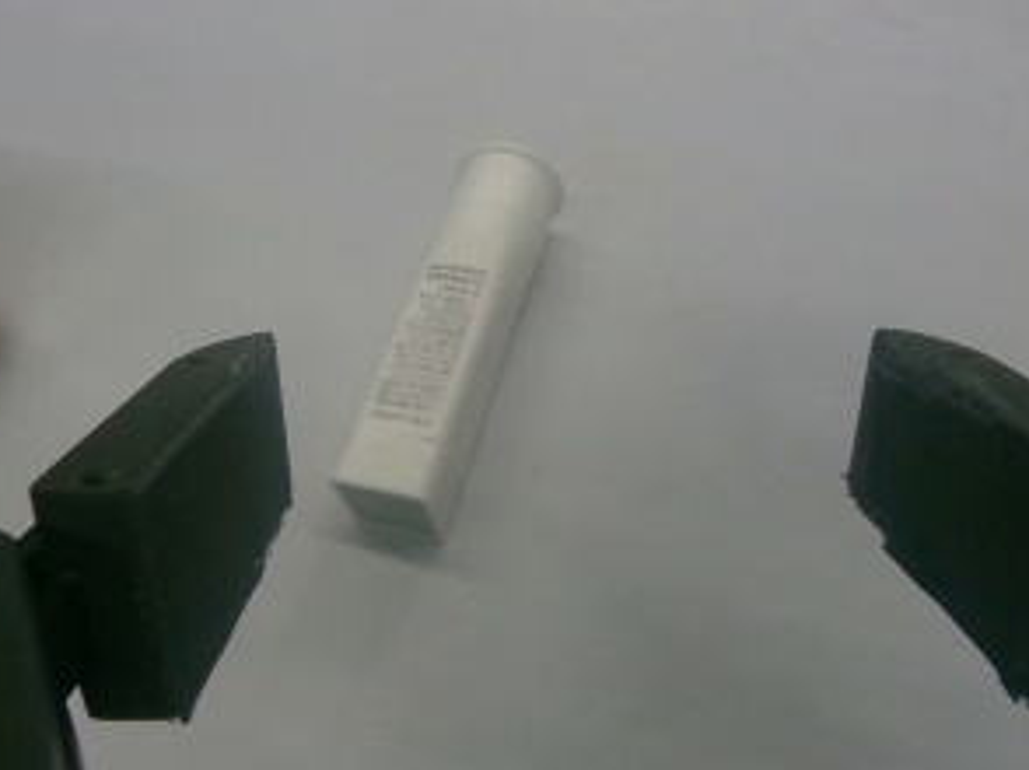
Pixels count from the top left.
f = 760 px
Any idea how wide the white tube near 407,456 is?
21 mm.
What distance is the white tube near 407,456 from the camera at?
138 mm.
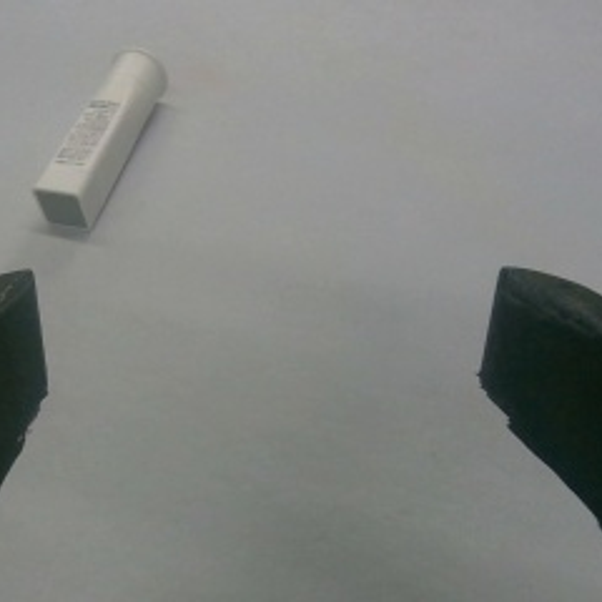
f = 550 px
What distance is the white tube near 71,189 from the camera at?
195 mm.
